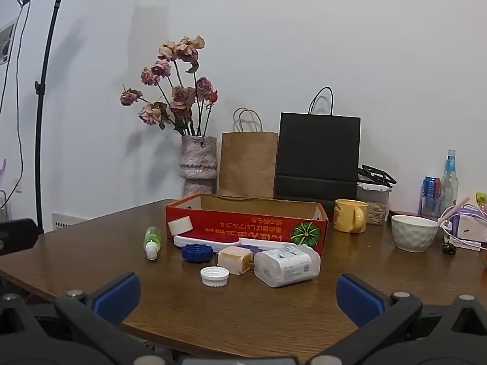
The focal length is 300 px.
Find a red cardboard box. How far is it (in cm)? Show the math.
Pixel: (255, 218)
Edge pixels: (165, 208), (326, 229)
Size in the image = sqrt((326 - 165)**2 + (229 - 208)**2) = 162 px
Physical size ~ 32.7 cm
Distance from the camera = focal length * physical size / size in the image = 300 * 32.7 / 162 = 60.6 cm
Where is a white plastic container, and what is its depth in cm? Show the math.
Pixel: (284, 265)
Edge pixels: (254, 272), (320, 257)
Size in the image = sqrt((320 - 254)**2 + (272 - 257)**2) = 68 px
Physical size ~ 10.4 cm
Distance from the camera = focal length * physical size / size in the image = 300 * 10.4 / 68 = 45.9 cm
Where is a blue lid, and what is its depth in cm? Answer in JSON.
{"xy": [197, 252], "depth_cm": 50.3}
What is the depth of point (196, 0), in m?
1.036
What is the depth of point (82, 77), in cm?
125.5
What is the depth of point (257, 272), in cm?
45.6
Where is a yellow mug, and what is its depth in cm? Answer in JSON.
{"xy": [350, 214], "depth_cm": 76.1}
